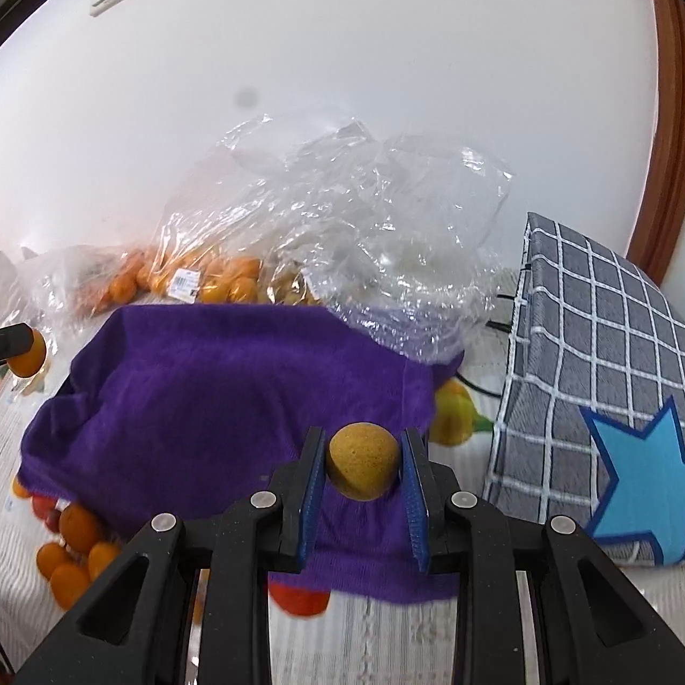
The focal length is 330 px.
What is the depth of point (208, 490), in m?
0.20
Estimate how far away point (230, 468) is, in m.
0.21
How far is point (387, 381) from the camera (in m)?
0.26
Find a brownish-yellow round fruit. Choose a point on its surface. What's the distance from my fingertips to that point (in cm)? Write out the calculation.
Where the fingertips would meet: at (366, 445), depth ≈ 12.9 cm
Brownish-yellow round fruit: at (363, 461), depth ≈ 10.6 cm
Ahead = object depth - fingertip depth = 10.6 - 12.9 = -2.3 cm
Right of the fingertips ≈ -0.1 cm
Down from the fingertips ≈ -0.1 cm
Distance = √(ahead² + right² + down²) = √((-2.3)² + (-0.1)² + (-0.1)²) = 2.3 cm
